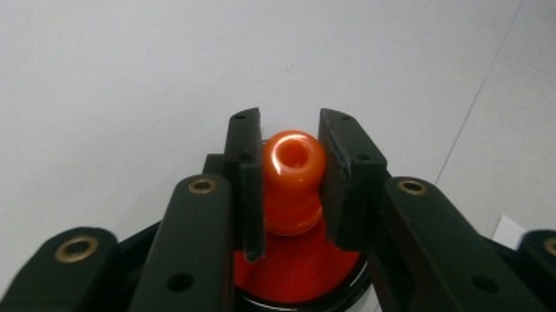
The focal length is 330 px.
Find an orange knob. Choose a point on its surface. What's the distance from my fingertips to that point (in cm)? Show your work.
Where the fingertips would meet: at (281, 156), depth ≈ 10.8 cm
Orange knob: at (294, 152), depth ≈ 9.8 cm
Ahead = object depth - fingertip depth = 9.8 - 10.8 = -1.0 cm
Right of the fingertips ≈ 0.4 cm
Down from the fingertips ≈ -0.1 cm
Distance = sqrt(ahead^2 + right^2 + down^2) = sqrt((-1.0)^2 + 0.4^2 + (-0.1)^2) = 1.1 cm
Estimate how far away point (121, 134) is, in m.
0.142
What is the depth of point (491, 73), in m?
0.175
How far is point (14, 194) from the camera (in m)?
0.125
